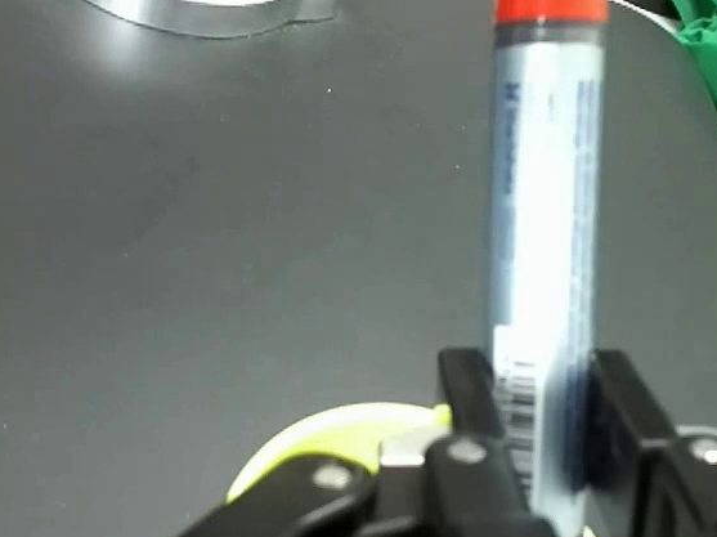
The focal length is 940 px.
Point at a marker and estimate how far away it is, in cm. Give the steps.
Position in the image: (550, 377)
Edge pixels: (492, 189), (596, 192)
Size in the image = sqrt((596 - 492)^2 + (192 - 189)^2) = 104 px
Physical size: about 1.7 cm
Distance = focal length * physical size / size in the image = 940 * 1.7 / 104 = 15.4 cm
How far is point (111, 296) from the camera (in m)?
0.34
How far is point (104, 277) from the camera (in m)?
0.34
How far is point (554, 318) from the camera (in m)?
0.16
